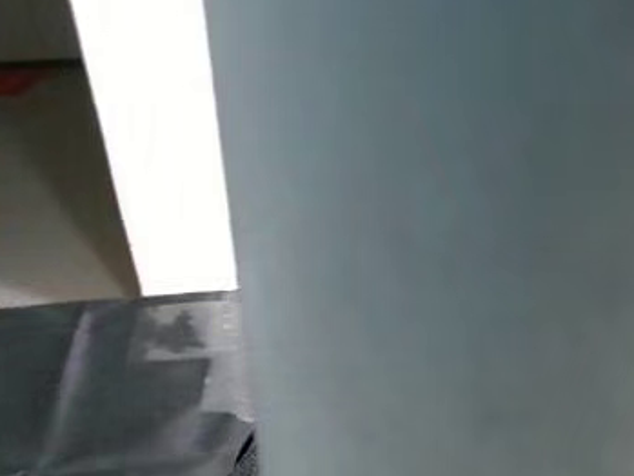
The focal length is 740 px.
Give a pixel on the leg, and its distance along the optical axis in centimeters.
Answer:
[562, 307], 4.1 centimeters

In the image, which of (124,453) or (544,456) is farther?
(124,453)

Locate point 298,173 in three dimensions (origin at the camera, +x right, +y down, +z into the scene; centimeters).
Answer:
(-0.1, -0.4, 4.7)

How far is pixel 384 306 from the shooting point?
0.046 meters

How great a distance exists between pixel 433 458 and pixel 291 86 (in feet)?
0.083

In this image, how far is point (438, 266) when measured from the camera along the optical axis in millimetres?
43

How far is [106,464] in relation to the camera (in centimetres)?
32.5

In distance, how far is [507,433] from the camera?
45 mm

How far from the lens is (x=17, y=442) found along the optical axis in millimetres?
347

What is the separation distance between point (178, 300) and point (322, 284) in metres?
0.402

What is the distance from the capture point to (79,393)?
373 mm

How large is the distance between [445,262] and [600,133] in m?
0.011

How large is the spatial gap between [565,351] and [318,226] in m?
0.017

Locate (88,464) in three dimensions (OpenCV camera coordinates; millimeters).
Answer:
(-99, 99, 327)

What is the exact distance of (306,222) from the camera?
47mm

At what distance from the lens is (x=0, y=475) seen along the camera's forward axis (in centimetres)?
32.9

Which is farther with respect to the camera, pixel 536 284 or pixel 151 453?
pixel 151 453

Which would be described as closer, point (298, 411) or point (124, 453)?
point (298, 411)
